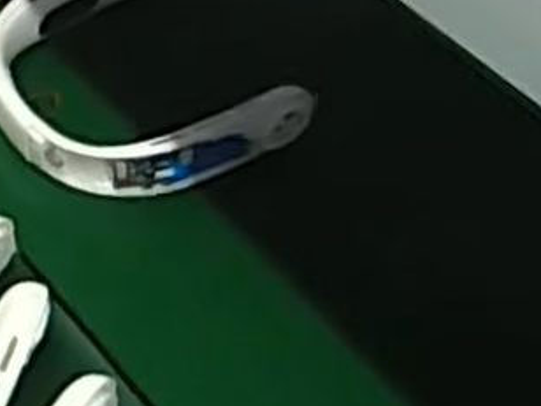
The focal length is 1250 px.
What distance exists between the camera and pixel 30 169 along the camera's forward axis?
0.89 m

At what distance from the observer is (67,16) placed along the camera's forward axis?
974mm

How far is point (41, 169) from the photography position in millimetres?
886

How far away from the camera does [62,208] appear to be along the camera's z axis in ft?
2.91

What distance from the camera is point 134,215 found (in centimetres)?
88.6

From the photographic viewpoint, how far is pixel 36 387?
2.385 feet

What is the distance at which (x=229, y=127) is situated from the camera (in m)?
0.90

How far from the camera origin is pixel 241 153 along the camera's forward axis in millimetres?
913

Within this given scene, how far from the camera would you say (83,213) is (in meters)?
0.89
